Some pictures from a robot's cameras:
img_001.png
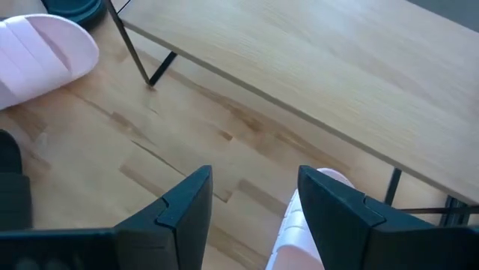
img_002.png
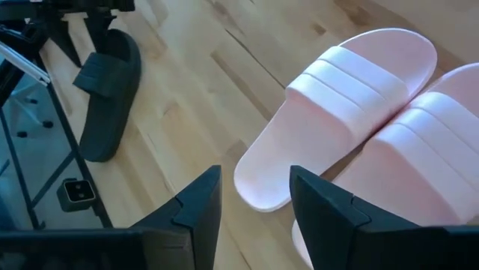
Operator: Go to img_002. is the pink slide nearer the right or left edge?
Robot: Right.
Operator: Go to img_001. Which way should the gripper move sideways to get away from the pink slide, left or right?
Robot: Right.
